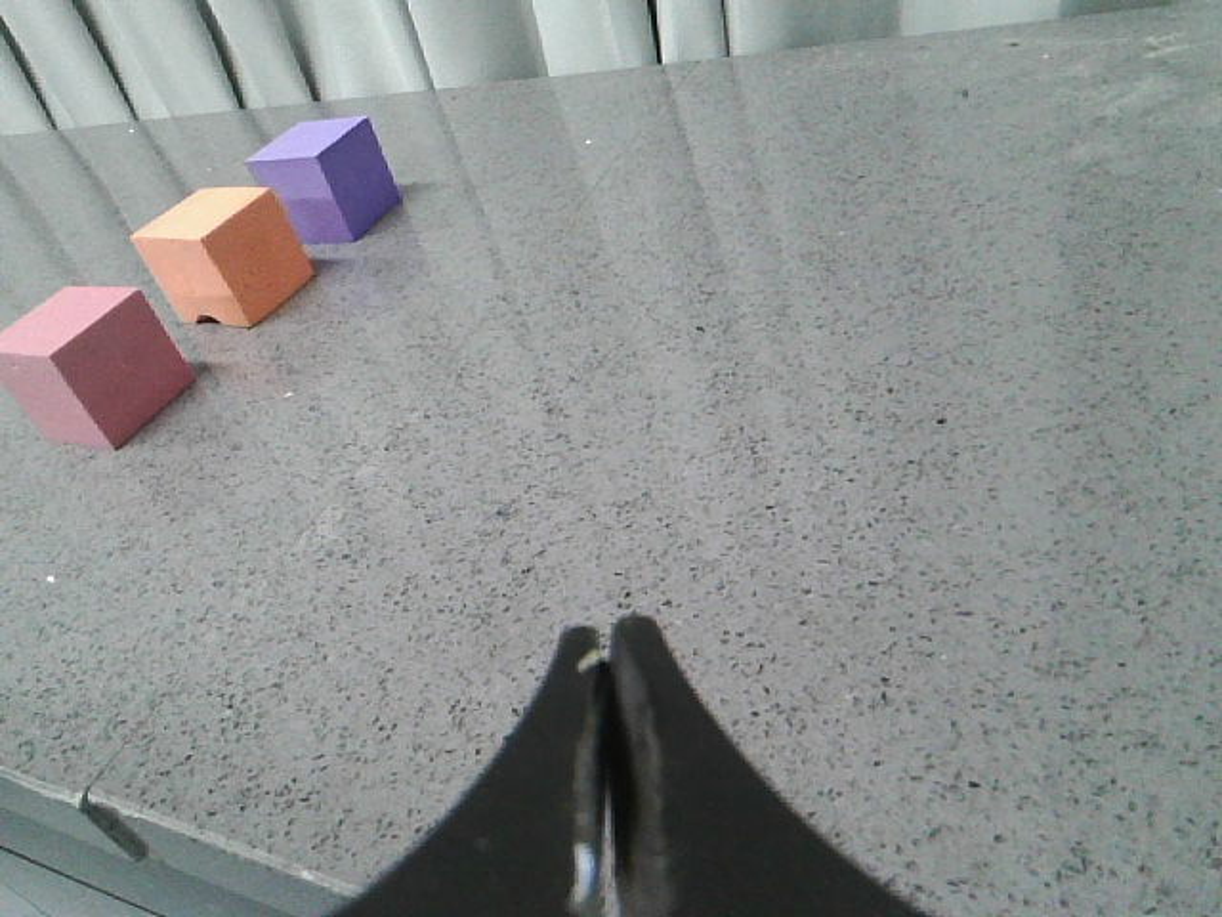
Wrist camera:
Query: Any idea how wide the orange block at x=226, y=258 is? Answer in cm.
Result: 8.1 cm
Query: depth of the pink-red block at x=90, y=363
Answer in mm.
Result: 453 mm
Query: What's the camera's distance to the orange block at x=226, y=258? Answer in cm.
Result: 52.0 cm
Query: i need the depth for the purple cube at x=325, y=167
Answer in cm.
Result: 57.5 cm
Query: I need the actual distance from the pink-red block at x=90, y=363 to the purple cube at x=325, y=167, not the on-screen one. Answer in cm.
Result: 19.3 cm
